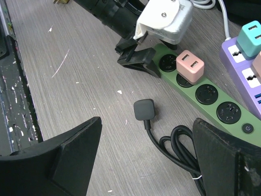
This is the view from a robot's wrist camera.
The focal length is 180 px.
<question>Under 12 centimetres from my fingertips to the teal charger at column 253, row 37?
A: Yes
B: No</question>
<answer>B</answer>
